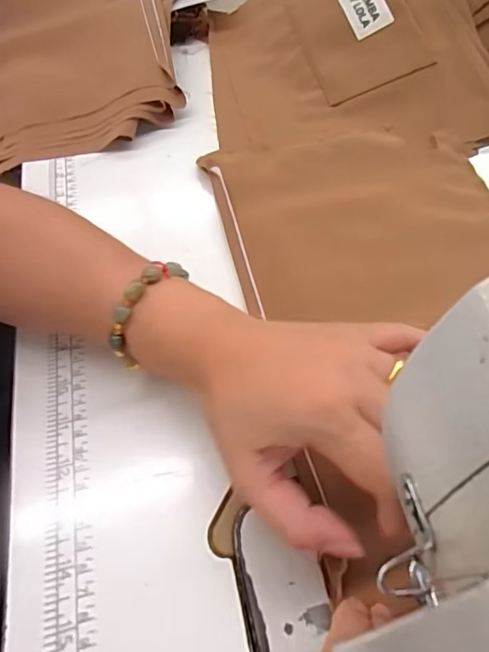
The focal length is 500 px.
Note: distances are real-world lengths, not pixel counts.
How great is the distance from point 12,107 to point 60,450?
0.357m

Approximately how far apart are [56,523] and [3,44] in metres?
0.506

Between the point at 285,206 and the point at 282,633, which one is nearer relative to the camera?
the point at 282,633

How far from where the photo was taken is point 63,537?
0.951 ft

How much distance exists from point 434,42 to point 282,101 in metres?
0.163

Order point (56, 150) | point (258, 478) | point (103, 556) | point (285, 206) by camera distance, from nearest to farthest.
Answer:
1. point (258, 478)
2. point (103, 556)
3. point (285, 206)
4. point (56, 150)

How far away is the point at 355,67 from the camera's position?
46.7cm

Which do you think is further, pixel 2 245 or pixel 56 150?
pixel 56 150

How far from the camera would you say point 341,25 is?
0.477 meters

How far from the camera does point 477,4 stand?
463 millimetres

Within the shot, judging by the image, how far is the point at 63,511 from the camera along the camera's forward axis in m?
0.295

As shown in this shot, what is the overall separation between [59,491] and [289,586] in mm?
133

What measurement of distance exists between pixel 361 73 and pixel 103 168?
0.894ft

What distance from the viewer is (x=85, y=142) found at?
0.448 metres

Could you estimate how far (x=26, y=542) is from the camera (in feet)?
0.944

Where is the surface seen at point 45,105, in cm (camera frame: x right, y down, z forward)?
(-20.0, -22.4, 47.1)

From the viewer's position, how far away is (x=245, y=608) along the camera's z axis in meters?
0.274

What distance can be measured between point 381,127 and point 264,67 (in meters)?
0.158

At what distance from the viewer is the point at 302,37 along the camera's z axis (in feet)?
1.625

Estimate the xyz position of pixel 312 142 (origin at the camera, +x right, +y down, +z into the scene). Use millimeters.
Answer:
(64, -176, 443)

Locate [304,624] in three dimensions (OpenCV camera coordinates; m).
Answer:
(0.029, 0.137, 0.268)

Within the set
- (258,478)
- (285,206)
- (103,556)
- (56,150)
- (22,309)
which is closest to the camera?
(258,478)

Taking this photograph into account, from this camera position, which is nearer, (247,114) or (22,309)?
(22,309)
